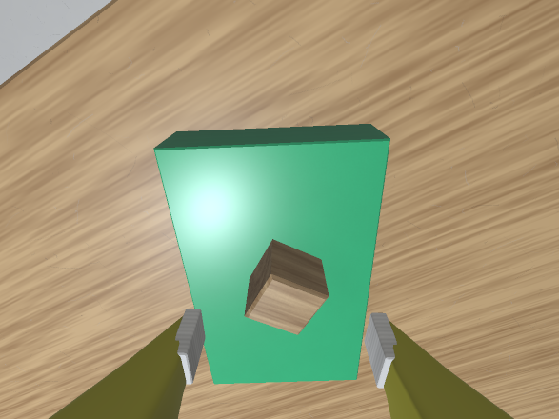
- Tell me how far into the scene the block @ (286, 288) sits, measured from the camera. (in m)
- 0.124 meters
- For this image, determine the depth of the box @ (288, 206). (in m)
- 0.137 meters
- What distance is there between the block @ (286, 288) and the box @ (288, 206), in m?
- 0.038 meters
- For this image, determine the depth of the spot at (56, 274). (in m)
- 0.200 meters
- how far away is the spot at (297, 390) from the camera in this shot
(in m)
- 0.267 meters
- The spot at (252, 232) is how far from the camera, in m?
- 0.145 meters
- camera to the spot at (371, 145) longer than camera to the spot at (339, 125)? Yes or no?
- no
